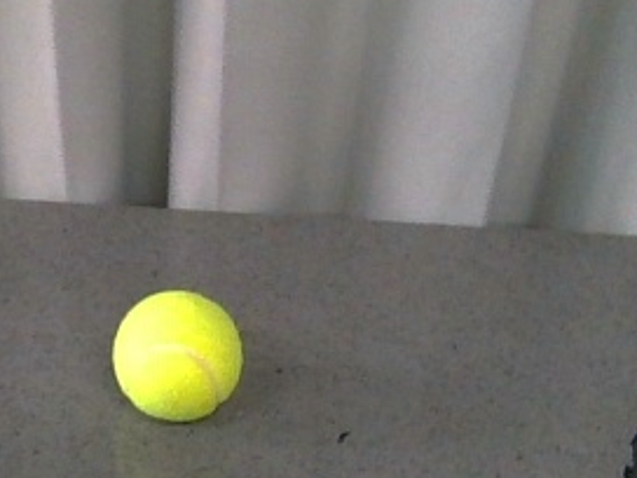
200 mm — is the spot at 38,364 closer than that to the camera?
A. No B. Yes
A

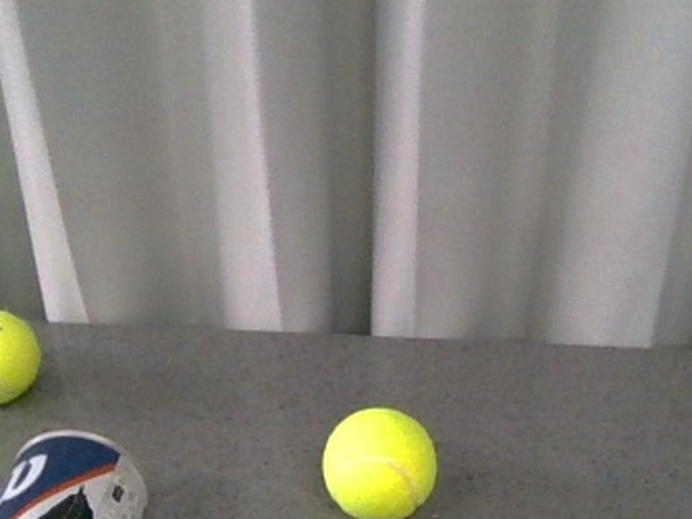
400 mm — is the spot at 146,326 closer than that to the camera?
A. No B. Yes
A

